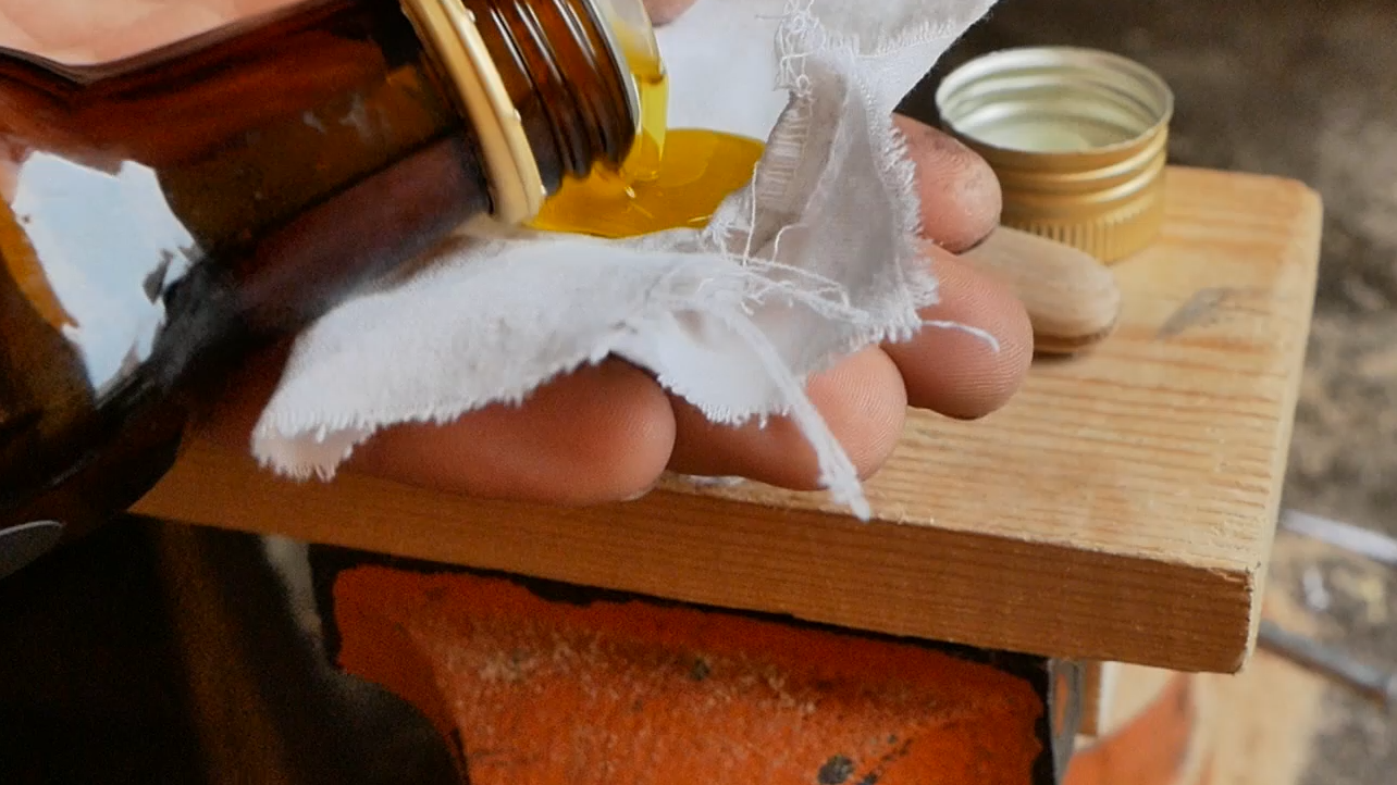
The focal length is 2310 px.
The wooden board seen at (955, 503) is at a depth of 0.30 metres.
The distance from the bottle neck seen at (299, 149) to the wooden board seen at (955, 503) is 0.09 metres.
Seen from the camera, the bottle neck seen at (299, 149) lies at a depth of 0.28 metres.
